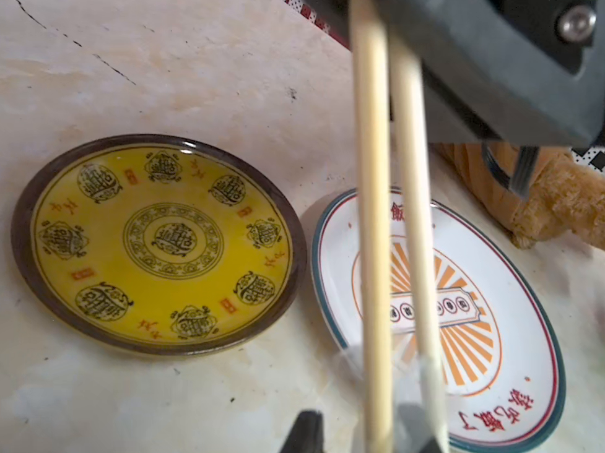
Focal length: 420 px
Tell me how much farther the gripper must advance to line up with the plate at (158,244).
Options: 13.8 cm | 7.3 cm
13.8 cm
How far does the plate at (158,244) sit to either side of the jaws?
Options: 11.3 cm to the left | 11.3 cm to the right
11.3 cm to the left
